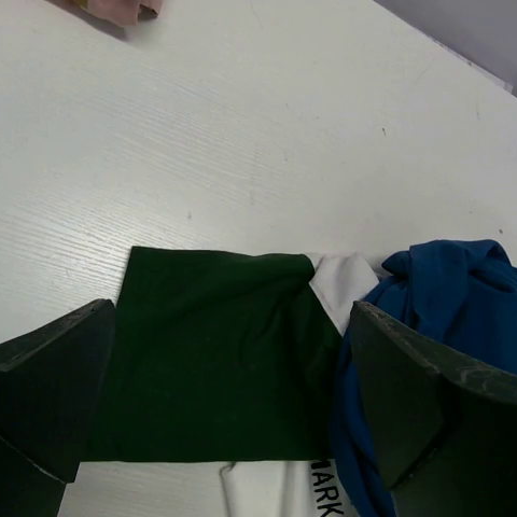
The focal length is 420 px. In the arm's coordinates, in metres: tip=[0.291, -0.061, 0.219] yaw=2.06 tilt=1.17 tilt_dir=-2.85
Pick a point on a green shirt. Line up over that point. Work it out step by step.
Green shirt: pixel (215, 357)
Going straight down, the gripper lands at: (128, 340)
Error right in the image ≈ 0.072 m
Error up in the image ≈ -0.011 m
Image right, in the arm's axes = (cos(yaw), sin(yaw)) = (cos(2.06), sin(2.06)) = (-0.470, 0.883)
Image up, in the arm's axes = (-sin(yaw), cos(yaw)) = (-0.883, -0.470)
Move = error right × image right + error up × image up = 0.072 × (-0.470, 0.883) + (-0.011) × (-0.883, -0.470) = (-0.024, 0.069) m
Goal = tip + move = (0.291, -0.061) + (-0.024, 0.069) = (0.267, 0.008) m
Length of the move = √((-0.024)² + 0.069²) = 0.073 m
Lined up before moving (within 0.02 m)? 0.073 ≥ 0.02, so no
